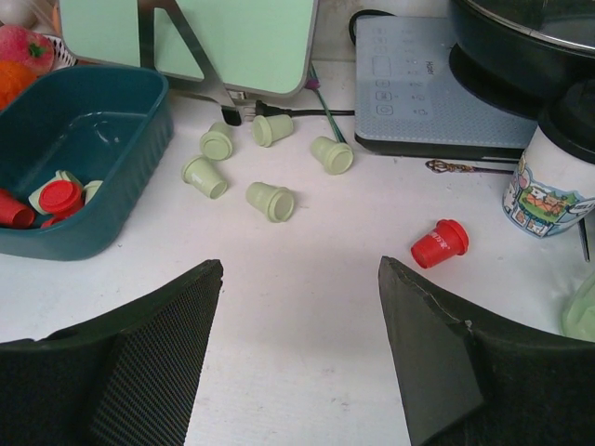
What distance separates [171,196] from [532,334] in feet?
1.218

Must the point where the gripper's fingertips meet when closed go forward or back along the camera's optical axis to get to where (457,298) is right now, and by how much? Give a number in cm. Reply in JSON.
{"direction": "back", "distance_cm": 5.1}

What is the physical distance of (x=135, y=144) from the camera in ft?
1.147

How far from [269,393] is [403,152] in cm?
27.5

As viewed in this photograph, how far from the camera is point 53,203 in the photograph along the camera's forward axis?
329mm

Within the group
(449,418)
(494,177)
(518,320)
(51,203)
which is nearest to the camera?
(449,418)

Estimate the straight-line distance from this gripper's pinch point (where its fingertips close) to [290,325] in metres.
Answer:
0.166

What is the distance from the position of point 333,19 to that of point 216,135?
11.79 inches

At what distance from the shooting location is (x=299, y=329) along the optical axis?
300mm

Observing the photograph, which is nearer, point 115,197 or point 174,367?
point 174,367

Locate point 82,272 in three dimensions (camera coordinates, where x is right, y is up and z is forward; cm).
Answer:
(-20.1, -4.4, 33.4)

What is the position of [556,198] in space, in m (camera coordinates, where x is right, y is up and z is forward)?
(0.219, 0.023, 0.309)

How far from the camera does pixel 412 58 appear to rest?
1.519ft

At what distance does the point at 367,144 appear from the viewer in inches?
15.01

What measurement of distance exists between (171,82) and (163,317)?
1.451ft

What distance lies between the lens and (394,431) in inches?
10.02

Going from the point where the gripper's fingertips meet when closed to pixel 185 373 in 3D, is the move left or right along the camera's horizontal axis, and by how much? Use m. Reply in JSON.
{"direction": "left", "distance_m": 0.029}

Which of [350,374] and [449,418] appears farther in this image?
[350,374]

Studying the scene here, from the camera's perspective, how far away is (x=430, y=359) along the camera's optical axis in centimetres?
9.0

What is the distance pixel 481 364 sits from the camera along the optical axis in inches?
2.56

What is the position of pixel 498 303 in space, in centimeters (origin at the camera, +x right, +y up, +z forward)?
(17.1, -6.7, 31.2)

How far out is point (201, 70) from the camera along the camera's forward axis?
0.428 meters

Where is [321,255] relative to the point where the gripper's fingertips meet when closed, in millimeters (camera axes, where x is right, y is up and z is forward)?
(25, -11, 193)

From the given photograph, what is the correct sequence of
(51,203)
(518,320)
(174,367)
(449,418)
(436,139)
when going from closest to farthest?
(449,418), (174,367), (518,320), (51,203), (436,139)

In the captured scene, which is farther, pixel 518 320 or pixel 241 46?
pixel 241 46

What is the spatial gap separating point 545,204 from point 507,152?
0.242ft

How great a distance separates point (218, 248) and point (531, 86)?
336 mm
